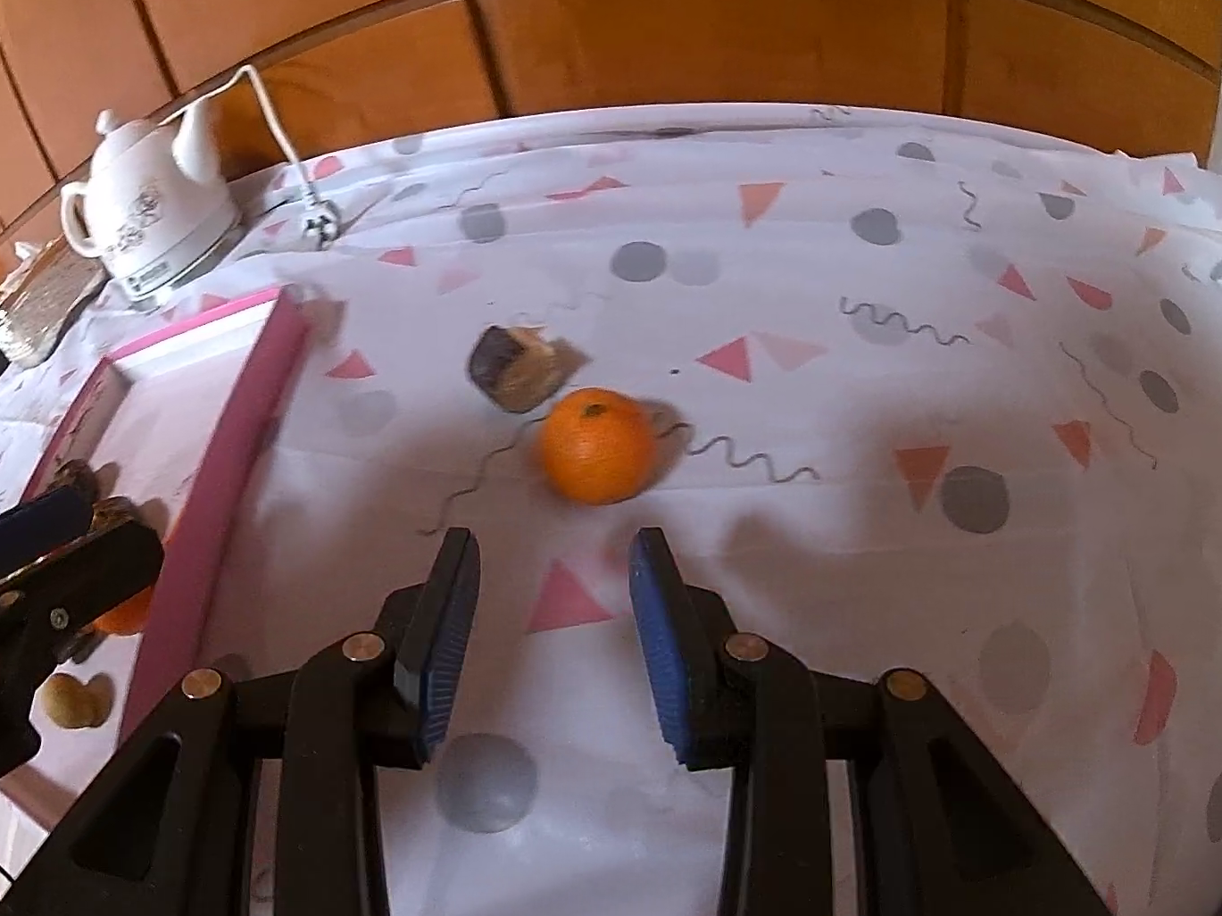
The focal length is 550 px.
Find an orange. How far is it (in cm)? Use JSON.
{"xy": [597, 435], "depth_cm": 17.7}
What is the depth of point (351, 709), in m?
0.064
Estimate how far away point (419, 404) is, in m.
0.246
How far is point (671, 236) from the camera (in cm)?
29.6
